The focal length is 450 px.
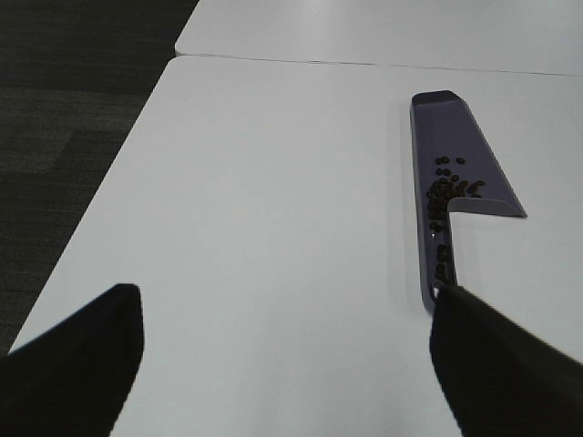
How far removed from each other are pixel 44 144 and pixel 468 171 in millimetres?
1603

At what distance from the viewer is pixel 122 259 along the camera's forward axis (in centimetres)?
43.1

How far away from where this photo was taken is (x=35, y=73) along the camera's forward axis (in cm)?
195.7

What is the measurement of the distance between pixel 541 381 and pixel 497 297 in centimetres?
35.8

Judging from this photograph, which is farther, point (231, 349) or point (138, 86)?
point (138, 86)

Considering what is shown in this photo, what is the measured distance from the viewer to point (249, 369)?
14.19 inches

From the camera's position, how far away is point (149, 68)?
1967mm

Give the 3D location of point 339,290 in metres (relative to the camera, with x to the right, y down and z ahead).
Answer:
(0.045, 0.083, 0.406)

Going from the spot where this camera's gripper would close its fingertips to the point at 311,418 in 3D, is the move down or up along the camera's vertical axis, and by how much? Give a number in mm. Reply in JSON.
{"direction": "down", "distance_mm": 131}

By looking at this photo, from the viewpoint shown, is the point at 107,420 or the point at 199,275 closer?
the point at 107,420

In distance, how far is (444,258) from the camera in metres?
0.42

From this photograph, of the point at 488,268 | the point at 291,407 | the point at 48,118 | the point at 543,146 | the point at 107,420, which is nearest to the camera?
the point at 107,420

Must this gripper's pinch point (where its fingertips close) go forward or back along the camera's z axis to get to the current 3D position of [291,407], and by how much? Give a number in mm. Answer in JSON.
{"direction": "forward", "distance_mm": 220}

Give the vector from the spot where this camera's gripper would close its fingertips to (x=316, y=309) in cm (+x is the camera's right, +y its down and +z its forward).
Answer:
(2.3, 6.5, 27.4)

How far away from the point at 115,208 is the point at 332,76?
33.8 cm

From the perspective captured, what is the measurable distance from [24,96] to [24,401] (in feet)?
6.91

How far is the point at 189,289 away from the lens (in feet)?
1.34

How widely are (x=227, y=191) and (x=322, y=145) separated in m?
0.13

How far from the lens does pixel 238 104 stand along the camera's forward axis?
0.59 metres

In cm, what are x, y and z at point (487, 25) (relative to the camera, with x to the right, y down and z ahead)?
(31.1, -27.3, 71.3)

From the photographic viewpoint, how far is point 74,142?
1.66m

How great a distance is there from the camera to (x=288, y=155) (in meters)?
0.52

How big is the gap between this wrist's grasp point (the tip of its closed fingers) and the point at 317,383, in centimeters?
25.9

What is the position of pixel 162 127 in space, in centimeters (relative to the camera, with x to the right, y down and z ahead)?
(-15.7, -8.8, 55.8)

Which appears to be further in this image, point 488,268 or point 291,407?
point 488,268

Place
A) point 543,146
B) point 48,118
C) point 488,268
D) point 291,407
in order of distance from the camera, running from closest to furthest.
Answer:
1. point 291,407
2. point 488,268
3. point 543,146
4. point 48,118

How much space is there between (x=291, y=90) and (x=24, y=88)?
1.72 m
